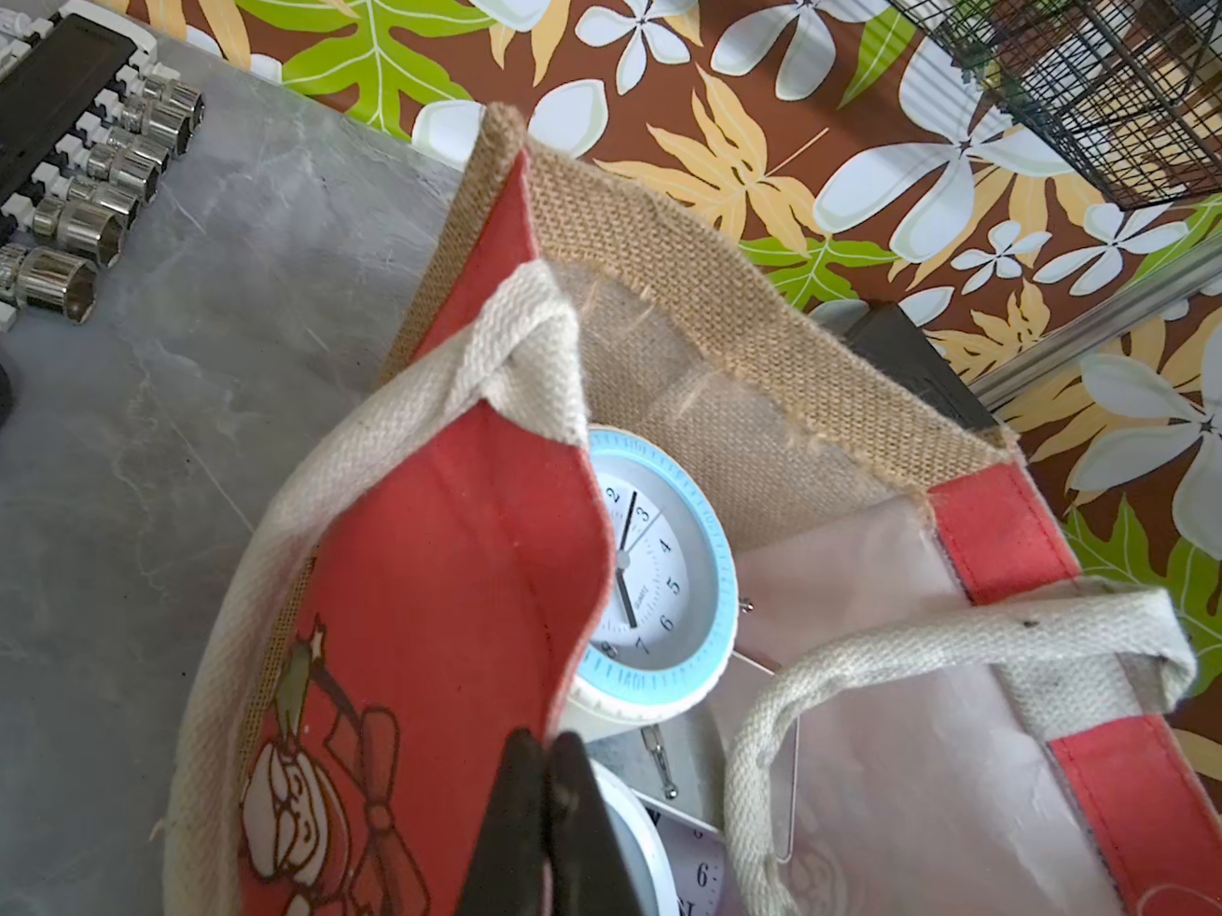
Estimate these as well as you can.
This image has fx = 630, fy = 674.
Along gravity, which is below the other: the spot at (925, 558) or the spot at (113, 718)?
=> The spot at (113, 718)
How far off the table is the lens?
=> 310mm
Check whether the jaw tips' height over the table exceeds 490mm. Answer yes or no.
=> No
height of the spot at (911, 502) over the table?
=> 210mm
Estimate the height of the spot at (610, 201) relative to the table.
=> 224mm
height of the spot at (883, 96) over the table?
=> 205mm
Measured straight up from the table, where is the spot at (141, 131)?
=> 16mm
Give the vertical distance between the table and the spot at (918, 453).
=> 223mm
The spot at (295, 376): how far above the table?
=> 0mm
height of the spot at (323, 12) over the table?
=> 46mm
